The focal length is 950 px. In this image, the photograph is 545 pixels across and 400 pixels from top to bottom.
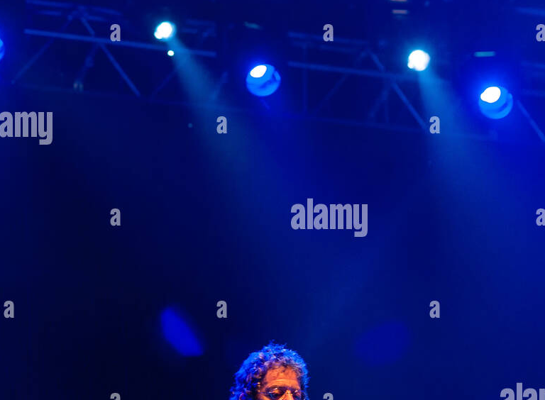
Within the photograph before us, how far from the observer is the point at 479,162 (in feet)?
24.5

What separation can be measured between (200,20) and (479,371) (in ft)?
11.3

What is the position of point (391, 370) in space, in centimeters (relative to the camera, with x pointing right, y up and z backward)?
(90, -129, -711)

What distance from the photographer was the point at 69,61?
6.71 metres

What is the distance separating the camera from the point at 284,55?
606 cm

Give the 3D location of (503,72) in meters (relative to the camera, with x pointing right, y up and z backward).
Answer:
(1.50, 0.83, -6.15)

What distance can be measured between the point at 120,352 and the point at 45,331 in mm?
544

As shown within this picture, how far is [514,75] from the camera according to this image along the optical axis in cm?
617

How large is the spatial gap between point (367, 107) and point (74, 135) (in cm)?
214

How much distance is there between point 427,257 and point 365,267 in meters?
0.51

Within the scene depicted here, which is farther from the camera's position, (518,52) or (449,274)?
(449,274)

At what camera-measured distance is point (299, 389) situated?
3553mm

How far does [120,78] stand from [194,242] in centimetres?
130

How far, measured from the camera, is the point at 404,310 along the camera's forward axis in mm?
7265

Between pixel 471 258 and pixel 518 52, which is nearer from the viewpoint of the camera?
pixel 518 52

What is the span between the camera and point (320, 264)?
7.27 metres

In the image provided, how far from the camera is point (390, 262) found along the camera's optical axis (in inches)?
289

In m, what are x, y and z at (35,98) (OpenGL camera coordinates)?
(-1.67, 0.71, -6.89)

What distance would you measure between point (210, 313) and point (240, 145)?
1277 millimetres

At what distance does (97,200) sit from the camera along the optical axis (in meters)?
7.02
